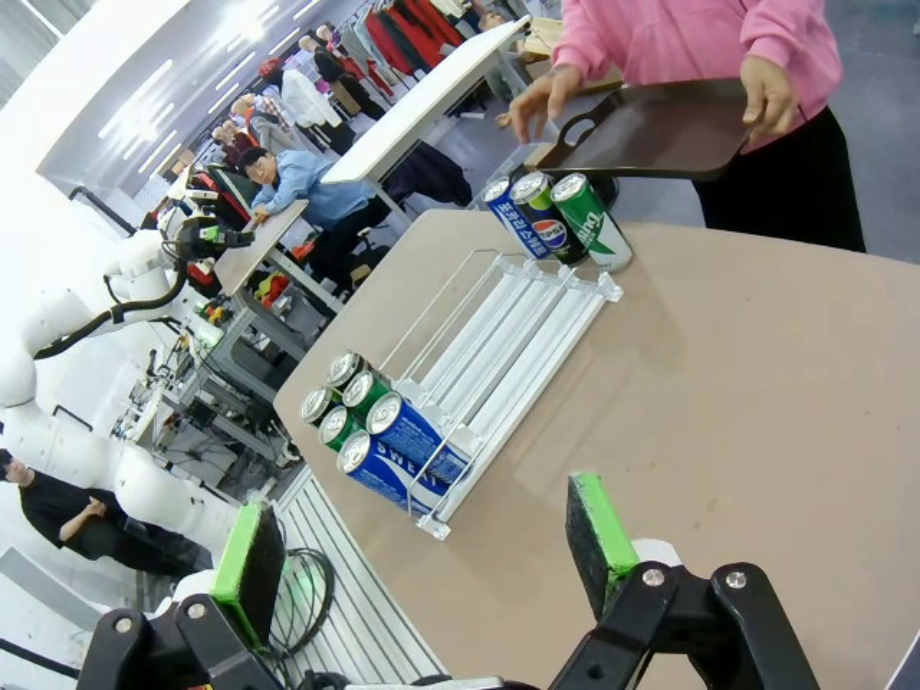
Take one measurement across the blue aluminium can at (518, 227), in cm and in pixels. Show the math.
Actual size ≈ 13.6 cm
Opposite edges: (492, 182), (536, 258)
Size in pixels = √((536 - 492)² + (258 - 182)²) = 88 px
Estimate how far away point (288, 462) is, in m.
2.980
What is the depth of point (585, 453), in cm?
53.2
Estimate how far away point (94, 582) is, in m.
2.835
